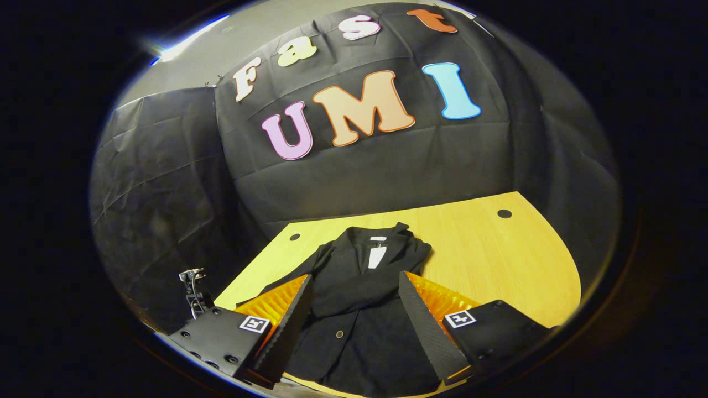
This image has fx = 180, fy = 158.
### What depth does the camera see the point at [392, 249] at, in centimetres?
Approximately 48.6 centimetres.

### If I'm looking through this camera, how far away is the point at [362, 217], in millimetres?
Approximately 754 millimetres.

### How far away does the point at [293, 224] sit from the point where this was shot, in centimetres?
Approximately 91.1 centimetres.

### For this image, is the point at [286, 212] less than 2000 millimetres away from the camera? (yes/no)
Yes.

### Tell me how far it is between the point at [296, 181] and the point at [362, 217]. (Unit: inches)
Approximately 15.9 inches.

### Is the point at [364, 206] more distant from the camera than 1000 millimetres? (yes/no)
No.

